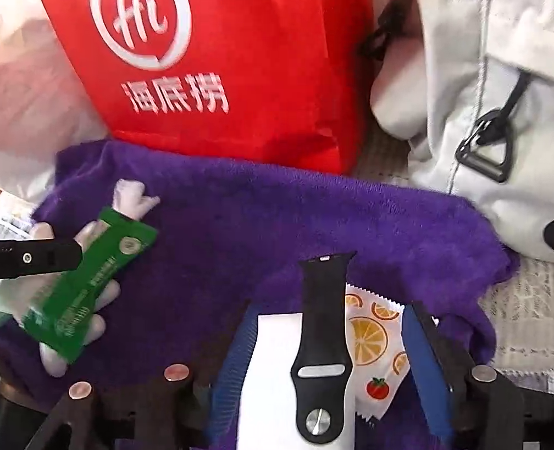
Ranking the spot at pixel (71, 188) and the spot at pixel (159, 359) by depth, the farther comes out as the spot at pixel (71, 188).
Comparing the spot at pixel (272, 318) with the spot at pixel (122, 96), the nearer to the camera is the spot at pixel (272, 318).
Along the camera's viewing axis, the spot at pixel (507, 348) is 15.2cm out.
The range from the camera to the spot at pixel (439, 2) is 12.4cm.
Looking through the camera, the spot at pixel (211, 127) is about 22.3cm away.
